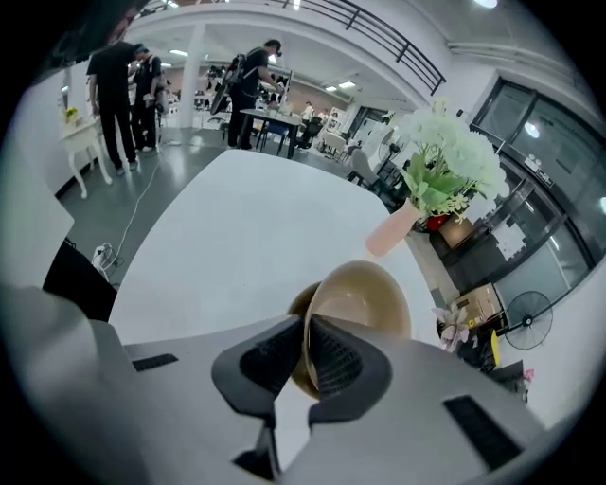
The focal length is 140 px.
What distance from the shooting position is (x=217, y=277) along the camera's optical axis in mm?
184

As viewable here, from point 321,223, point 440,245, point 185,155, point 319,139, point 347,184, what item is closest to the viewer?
point 321,223

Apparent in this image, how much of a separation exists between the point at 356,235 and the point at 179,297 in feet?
1.223

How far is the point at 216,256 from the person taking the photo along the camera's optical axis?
0.201 metres

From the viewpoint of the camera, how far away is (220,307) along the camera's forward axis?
6.42 inches

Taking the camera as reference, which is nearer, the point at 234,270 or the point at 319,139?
the point at 234,270

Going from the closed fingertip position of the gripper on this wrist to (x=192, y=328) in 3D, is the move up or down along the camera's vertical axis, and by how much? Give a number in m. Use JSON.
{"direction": "down", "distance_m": 0.047}

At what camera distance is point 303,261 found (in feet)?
0.829

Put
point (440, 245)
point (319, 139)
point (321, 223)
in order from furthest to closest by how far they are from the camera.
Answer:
point (319, 139)
point (440, 245)
point (321, 223)

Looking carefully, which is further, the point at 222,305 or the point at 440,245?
the point at 440,245

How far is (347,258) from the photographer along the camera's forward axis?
0.298 meters

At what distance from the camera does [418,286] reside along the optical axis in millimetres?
325

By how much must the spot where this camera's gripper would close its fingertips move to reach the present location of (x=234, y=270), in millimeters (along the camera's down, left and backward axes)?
(-17, 101, -94)

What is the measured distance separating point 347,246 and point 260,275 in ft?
0.649

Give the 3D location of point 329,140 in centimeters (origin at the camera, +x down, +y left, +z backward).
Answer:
(-412.1, -90.6, -483.4)

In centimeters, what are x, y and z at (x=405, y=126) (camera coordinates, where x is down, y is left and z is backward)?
(-379.9, -313.0, -321.6)

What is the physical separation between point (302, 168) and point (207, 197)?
33.9 cm

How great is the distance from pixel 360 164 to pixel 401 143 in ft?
11.905

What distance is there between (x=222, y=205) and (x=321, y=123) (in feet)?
13.778

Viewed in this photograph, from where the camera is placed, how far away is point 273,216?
0.291 metres

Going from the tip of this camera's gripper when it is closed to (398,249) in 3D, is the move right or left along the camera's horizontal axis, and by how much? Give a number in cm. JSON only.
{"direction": "right", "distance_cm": 28.2}

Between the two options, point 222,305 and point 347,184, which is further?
point 347,184

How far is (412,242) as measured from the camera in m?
2.491

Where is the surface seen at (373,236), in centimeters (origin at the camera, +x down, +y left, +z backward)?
(-2.5, -16.4, -33.4)

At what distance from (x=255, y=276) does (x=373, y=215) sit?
42.1 cm

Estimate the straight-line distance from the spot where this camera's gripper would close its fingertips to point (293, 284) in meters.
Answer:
0.115

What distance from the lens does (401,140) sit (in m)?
3.225
